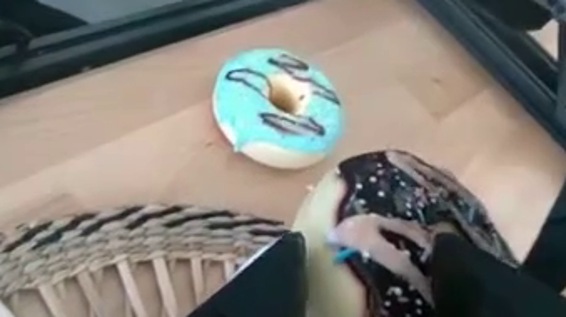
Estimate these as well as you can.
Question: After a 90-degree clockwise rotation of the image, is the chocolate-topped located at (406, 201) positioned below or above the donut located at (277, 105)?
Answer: below

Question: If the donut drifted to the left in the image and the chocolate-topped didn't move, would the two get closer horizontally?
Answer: no

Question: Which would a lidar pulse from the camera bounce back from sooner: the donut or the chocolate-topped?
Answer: the chocolate-topped

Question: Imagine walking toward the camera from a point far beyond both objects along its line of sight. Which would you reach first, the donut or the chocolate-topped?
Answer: the donut

